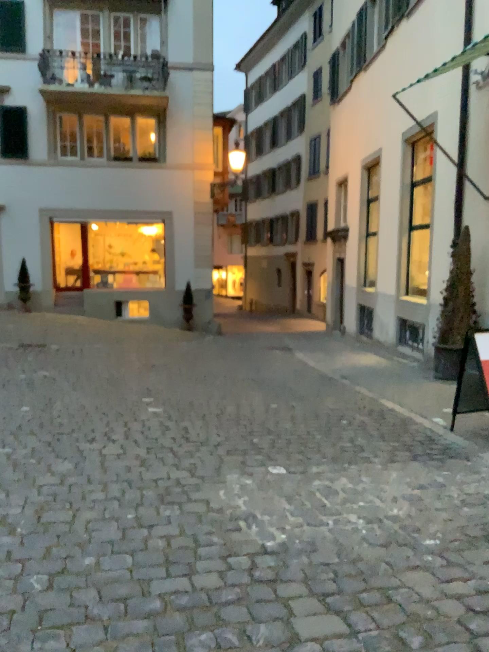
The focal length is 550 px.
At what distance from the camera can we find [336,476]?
3.83m

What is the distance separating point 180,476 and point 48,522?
96 cm

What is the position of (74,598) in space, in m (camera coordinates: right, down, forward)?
(-0.68, 1.12, 2.20)

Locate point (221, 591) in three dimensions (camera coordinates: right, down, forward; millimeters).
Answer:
(-92, 1146, 2312)

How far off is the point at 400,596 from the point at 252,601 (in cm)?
65

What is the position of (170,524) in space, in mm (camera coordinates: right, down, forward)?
(-384, 1085, 2893)

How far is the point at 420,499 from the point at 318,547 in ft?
3.60

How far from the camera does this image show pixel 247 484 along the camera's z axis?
3.55 meters

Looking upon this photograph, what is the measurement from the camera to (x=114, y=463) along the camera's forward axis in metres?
3.78

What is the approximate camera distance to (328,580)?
2.45 metres

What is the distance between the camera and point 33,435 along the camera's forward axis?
4.30 metres

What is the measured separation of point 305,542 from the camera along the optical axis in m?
2.81

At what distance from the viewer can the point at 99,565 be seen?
2.45 metres

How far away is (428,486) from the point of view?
3783 millimetres

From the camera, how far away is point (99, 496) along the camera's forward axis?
3205 mm
